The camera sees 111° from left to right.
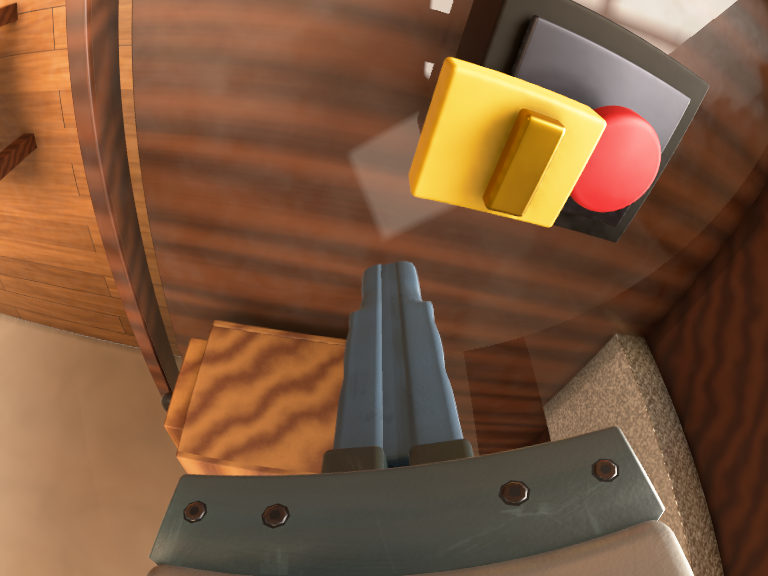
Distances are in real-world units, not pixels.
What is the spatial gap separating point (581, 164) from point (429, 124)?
58 mm

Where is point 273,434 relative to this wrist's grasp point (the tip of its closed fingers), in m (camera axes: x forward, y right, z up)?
(0.154, -0.099, -0.131)

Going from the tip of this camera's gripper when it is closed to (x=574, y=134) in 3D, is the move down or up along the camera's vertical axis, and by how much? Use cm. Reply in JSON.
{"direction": "up", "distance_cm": 5.0}

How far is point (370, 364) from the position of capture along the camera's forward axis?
0.338ft

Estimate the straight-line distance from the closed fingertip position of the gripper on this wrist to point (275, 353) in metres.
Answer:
0.249

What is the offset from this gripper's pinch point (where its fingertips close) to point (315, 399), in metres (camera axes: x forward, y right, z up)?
(0.188, -0.067, -0.107)

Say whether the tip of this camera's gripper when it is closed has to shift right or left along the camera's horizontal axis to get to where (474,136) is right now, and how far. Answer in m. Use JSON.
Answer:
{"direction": "right", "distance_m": 0.027}

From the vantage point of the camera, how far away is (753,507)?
23.7 centimetres

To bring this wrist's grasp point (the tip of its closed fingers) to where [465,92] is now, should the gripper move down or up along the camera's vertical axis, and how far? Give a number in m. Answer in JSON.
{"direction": "up", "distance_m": 0.058}

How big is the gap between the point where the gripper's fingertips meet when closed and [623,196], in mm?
126

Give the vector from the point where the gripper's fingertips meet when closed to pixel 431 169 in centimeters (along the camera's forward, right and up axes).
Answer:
(-3.7, 1.3, 3.8)

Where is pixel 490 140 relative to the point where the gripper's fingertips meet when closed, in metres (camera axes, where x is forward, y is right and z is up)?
(-0.045, 0.032, 0.046)

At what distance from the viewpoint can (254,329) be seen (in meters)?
0.394

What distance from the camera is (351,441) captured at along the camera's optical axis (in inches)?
3.13

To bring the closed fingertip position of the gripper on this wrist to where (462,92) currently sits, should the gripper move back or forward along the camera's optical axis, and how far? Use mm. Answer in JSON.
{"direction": "back", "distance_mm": 57}

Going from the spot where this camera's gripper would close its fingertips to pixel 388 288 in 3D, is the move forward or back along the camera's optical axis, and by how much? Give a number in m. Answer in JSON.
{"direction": "back", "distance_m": 0.025}

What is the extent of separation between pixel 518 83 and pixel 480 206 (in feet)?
0.156

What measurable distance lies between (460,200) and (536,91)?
48mm

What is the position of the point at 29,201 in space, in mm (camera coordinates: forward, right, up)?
(1126, -1433, 350)

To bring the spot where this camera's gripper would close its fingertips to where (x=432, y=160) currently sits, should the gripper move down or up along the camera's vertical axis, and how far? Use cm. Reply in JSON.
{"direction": "up", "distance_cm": 4.0}
